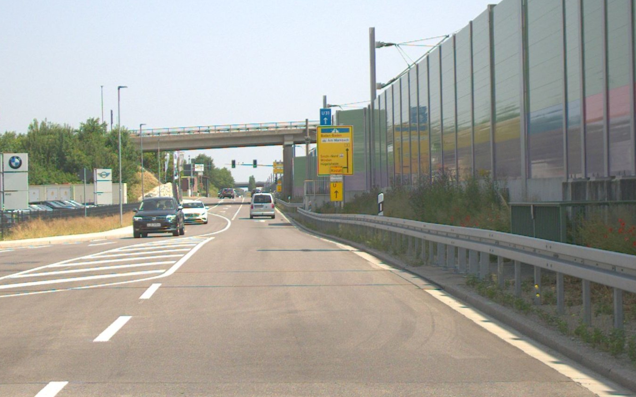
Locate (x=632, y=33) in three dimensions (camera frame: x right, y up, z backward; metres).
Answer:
(5.39, 2.81, -27.64)

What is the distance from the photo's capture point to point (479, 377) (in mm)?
12098

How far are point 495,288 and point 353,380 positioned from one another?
8.47 meters

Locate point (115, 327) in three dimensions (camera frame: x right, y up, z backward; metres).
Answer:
(-2.07, -1.32, -16.41)

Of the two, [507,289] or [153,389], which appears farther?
[507,289]

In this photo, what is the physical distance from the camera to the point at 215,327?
16.6 m

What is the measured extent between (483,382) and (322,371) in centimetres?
138

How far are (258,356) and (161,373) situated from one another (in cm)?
145

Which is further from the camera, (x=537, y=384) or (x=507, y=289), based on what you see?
(x=507, y=289)

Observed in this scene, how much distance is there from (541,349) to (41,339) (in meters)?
4.69

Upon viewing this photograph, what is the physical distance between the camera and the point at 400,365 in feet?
42.4

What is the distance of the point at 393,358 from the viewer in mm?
13452

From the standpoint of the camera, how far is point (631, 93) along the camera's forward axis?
27785mm

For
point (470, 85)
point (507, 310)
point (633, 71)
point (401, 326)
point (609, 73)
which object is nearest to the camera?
point (401, 326)

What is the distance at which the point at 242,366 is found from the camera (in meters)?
12.9

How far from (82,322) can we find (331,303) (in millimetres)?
4011

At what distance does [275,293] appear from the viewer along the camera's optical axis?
2147 centimetres

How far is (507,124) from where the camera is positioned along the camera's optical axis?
4246cm

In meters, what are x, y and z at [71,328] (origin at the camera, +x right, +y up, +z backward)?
(-2.52, -1.32, -16.37)

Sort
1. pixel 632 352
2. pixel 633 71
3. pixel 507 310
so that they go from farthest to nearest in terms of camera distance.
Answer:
pixel 633 71 > pixel 507 310 > pixel 632 352

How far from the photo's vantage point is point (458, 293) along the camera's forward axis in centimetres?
2163

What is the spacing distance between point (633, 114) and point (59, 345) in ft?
51.0

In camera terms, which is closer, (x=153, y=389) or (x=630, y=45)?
(x=153, y=389)
